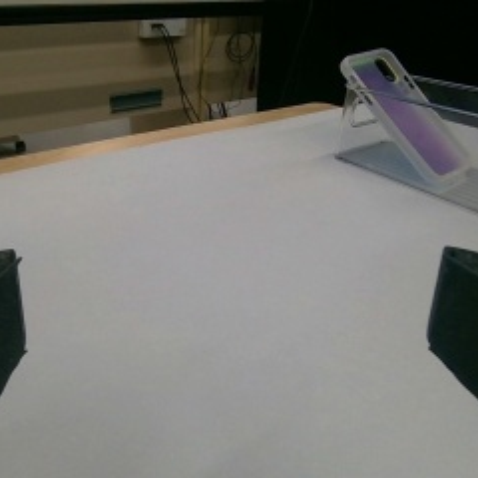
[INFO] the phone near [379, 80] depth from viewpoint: 41.5 cm
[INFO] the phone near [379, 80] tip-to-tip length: 15.2 cm
